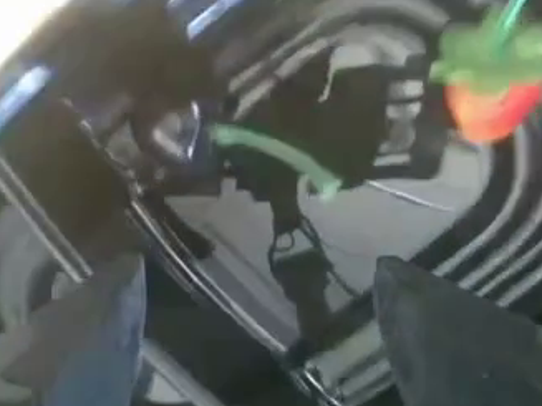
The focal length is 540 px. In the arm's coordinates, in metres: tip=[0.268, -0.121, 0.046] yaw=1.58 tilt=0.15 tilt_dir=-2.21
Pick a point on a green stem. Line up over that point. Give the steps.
Green stem: pixel (229, 135)
Spot straight below the gripper: (270, 213)
Gap right in the picture ≈ -0.012 m
Gap up in the picture ≈ 0.023 m
Picture right, in the arm's axes = (cos(yaw), sin(yaw)) = (cos(1.58), sin(1.58)) = (-0.009, 1.000)
Picture up, in the arm's axes = (-sin(yaw), cos(yaw)) = (-1.000, -0.009)
Move = gap right × picture right + gap up × picture up = -0.012 × (-0.009, 1.000) + 0.023 × (-1.000, -0.009) = (-0.023, -0.012) m
Goal = tip + move = (0.268, -0.121) + (-0.023, -0.012) = (0.245, -0.133) m
Distance to move = √((-0.023)² + (-0.012)²) = 0.026 m
Lined up before the move (within 0.02 m)? 0.026 ≥ 0.02, so no
